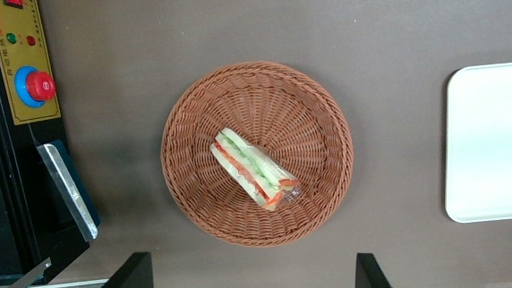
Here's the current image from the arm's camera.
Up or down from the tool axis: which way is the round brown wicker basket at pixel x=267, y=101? Up.
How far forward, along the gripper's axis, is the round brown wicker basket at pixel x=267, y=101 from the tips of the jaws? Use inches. Roughly 15.8 in.
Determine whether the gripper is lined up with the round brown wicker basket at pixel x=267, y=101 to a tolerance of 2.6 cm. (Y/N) N.
